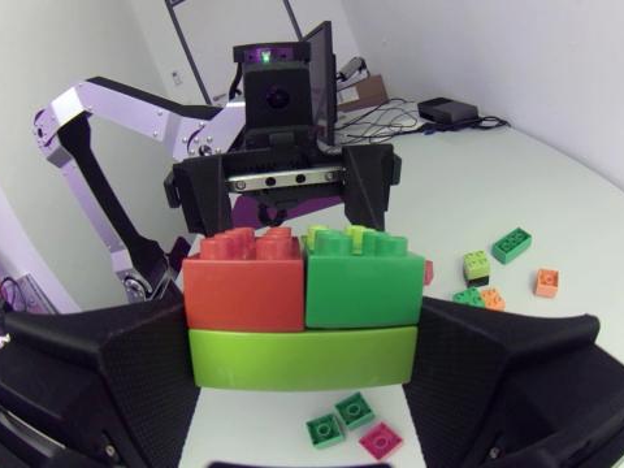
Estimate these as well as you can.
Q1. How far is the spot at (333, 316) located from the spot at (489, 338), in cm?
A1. About 4.4 centimetres.

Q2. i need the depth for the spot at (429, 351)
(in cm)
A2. Roughly 7.6 centimetres from the viewpoint.

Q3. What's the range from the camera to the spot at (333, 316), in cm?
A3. Close to 8.2 centimetres.

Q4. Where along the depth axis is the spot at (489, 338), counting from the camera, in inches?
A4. Estimated at 2.0 inches.

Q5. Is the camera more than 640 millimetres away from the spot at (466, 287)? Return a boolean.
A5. false

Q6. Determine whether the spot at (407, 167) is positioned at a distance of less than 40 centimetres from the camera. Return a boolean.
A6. false

